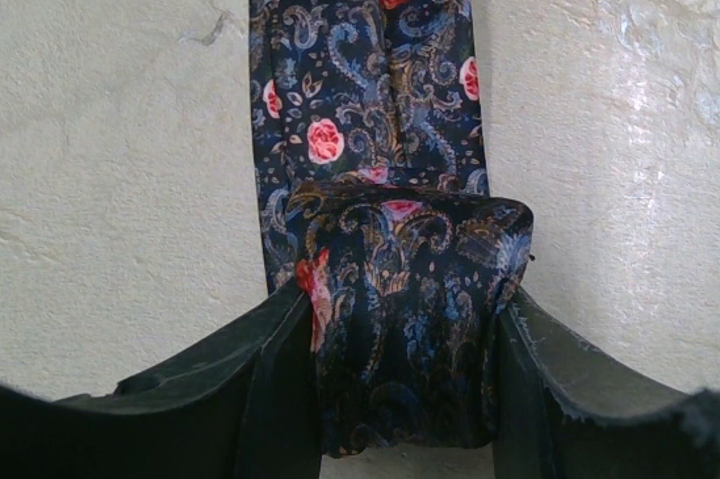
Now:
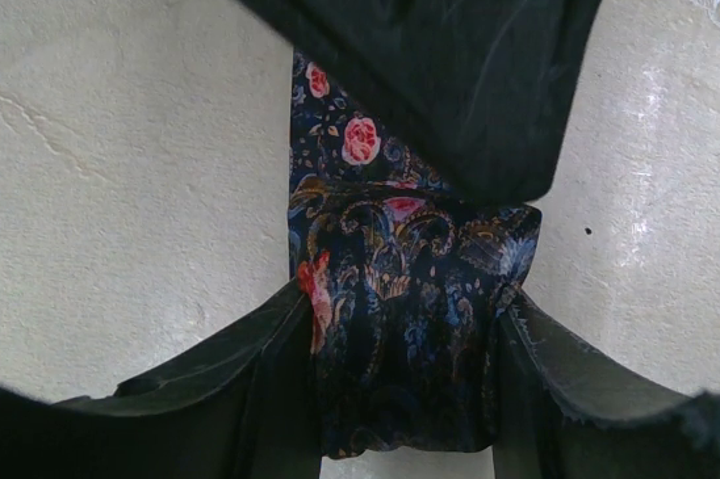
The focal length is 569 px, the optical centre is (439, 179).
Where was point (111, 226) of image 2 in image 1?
[60, 307]
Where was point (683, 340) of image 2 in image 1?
[645, 358]
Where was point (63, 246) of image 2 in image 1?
[12, 332]
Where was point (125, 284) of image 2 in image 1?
[75, 364]
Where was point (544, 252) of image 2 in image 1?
hidden
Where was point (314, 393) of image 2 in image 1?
on the gripper
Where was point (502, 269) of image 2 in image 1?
moved
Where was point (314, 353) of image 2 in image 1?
on the gripper
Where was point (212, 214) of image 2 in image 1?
[159, 284]
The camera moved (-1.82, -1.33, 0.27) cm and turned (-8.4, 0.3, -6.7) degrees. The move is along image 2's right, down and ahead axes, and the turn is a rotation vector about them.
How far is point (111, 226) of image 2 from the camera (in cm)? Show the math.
In image 1: (60, 307)
Lens distortion: small
Corrected for the turn = (60, 307) rotated by (8.4, -0.3, 6.7) degrees = (54, 178)
Parallax in x = 54 - 111 = -57 px
Pixels from centre = 54 - 439 = -385 px
Depth = (focal length × move right - pixels from centre × move ahead) / parallax = (569 × (-1.82) - (-385) × 0.27) / (-57) = (-1035.58 - (-103.95)) / (-57) = -931.63 / (-57) = 16.3 cm
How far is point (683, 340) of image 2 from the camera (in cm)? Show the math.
In image 1: (645, 358)
Lens distortion: small
Corrected for the turn = (645, 358) rotated by (8.4, -0.3, 6.7) degrees = (617, 291)
Parallax in x = 617 - 683 = -66 px
Pixels from centre = 617 - 439 = 178 px
Depth = (focal length × move right - pixels from centre × move ahead) / parallax = (569 × (-1.82) - 178 × 0.27) / (-66) = (-1035.58 - 48.06) / (-66) = -1083.64 / (-66) = 16.4 cm
